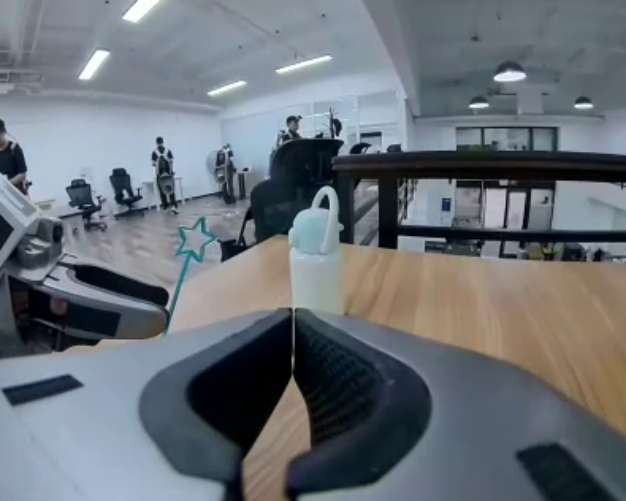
> If I'm looking through this camera, how far away is point column 243, row 51?
A: 2.0 meters
B: 1.1 meters
C: 3.5 meters
D: 6.2 meters
C: 3.5 meters
> Depth estimate for point column 156, row 83, please.
A: 0.8 meters
B: 1.3 meters
C: 2.3 meters
D: 3.9 meters
D: 3.9 meters
> From where the camera is, is point column 138, row 195 the more distant one compared to point column 178, row 40?
A: Yes
B: No
A: Yes
